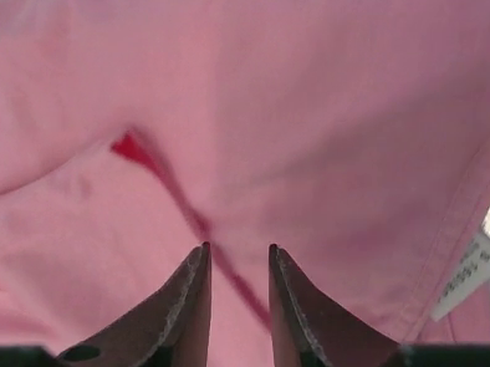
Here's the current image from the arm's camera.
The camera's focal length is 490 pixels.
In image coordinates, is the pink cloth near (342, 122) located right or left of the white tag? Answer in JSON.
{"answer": "left"}
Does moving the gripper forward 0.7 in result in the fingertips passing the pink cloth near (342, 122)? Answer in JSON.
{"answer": false}
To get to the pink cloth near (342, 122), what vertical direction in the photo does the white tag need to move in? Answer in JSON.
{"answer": "up"}
